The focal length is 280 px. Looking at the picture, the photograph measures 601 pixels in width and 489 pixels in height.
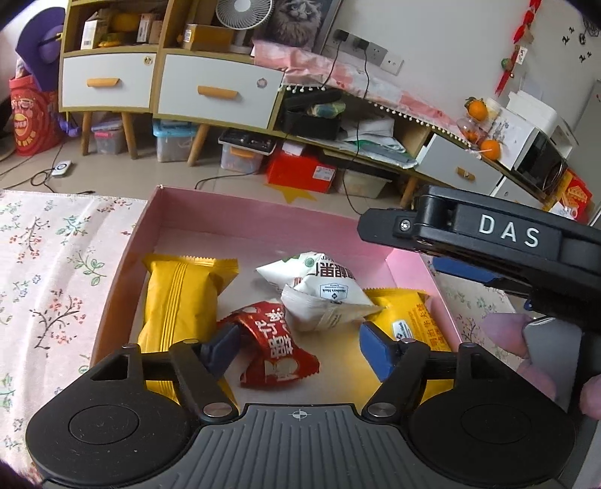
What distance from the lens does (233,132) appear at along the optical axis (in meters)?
0.849

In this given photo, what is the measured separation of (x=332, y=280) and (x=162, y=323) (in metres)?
0.114

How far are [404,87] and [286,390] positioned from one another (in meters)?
1.248

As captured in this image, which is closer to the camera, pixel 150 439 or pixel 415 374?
pixel 150 439

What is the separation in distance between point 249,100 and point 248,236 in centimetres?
67.1

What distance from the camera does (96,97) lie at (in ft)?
1.984

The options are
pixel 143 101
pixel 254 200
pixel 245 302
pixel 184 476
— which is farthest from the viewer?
pixel 143 101

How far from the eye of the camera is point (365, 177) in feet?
3.352

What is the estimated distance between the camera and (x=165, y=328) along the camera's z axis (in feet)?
0.435

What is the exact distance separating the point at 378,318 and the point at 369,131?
34.06 inches

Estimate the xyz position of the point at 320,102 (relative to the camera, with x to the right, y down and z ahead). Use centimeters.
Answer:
(6.0, -47.7, 75.6)

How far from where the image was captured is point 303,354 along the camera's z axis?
0.166m

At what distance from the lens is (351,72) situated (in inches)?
29.54

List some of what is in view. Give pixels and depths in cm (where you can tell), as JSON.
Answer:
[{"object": "white pecan packet", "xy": [323, 293], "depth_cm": 18.8}, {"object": "red snack packet", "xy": [274, 342], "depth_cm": 15.7}, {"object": "flowered tablecloth", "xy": [49, 271]}, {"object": "pink box", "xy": [263, 218], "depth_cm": 24.8}, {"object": "yellow pack", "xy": [177, 301], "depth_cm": 14.4}]

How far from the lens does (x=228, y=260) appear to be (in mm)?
195

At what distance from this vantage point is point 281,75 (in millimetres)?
691

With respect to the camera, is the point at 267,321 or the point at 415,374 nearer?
the point at 415,374

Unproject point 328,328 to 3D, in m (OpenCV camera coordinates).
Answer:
(0.021, 0.050, 0.204)
